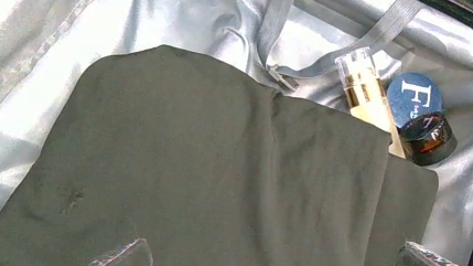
<question>If the bottle seen at [368, 105] were removed, would the number of items to the right of the gripper, from the camera's view, go down?</question>
<answer>yes</answer>
<question>A speaker who always confuses left and right asks for 'the right one' of the luggage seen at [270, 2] and the bottle seen at [368, 105] in this picture. Which do they actually want, the luggage or the bottle seen at [368, 105]?</question>
<answer>the luggage</answer>
